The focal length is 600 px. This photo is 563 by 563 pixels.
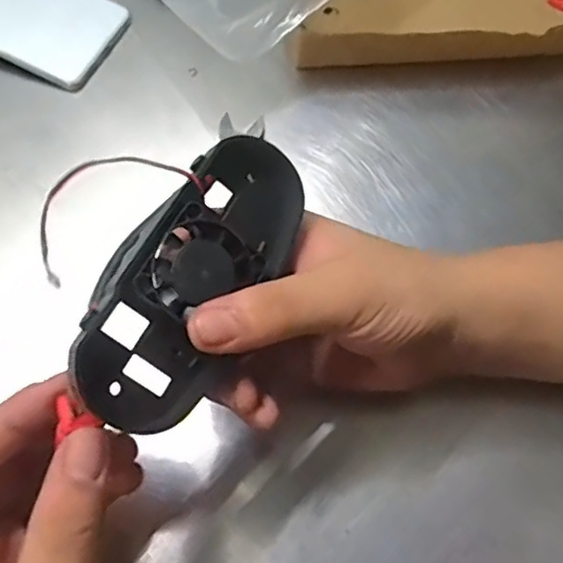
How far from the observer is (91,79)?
0.388 meters

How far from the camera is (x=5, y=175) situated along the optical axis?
1.162 ft

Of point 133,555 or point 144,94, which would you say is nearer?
point 133,555

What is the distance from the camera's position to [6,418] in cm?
21.5

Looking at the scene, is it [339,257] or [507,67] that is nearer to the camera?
[339,257]

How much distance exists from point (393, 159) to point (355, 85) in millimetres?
62

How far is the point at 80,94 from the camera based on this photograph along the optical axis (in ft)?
1.261

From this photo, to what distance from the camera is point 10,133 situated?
0.369 metres

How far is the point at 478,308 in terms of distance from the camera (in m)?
0.245

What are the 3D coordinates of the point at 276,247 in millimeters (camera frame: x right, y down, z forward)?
(-2, -14, 239)

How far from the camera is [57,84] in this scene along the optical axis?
0.380 meters

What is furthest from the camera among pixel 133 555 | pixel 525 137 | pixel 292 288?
pixel 525 137

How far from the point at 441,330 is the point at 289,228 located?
0.237ft

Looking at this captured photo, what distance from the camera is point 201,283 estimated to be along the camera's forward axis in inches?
8.49

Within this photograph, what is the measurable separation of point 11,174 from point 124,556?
0.716 feet

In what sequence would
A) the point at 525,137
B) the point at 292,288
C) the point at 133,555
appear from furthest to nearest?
1. the point at 525,137
2. the point at 133,555
3. the point at 292,288

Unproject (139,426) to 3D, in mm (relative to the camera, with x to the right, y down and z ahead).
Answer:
(-48, 48, 208)

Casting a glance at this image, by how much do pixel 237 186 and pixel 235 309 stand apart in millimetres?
57

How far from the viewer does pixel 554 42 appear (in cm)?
35.9

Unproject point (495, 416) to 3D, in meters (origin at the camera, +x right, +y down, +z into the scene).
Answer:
(0.120, 0.074, 0.348)

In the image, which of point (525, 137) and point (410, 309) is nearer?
point (410, 309)

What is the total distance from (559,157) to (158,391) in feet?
0.904

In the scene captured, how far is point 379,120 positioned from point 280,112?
0.207 feet
